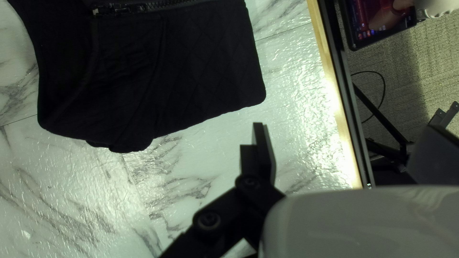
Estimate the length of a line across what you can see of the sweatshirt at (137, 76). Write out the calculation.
True size ≈ 27.8 cm
Endpoints: (39, 76), (262, 76)
Apparent size = 262 - 39 = 223 px
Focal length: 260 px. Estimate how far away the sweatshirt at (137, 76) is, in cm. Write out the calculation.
Distance from the camera = focal length × true size / apparent size = 260 × 27.8 / 223 = 32.4 cm
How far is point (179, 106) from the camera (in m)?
0.339
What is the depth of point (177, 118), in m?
0.342
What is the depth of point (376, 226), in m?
0.066
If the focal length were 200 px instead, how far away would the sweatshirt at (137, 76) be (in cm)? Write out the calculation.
Distance from the camera = focal length × true size / apparent size = 200 × 27.8 / 223 = 24.9 cm
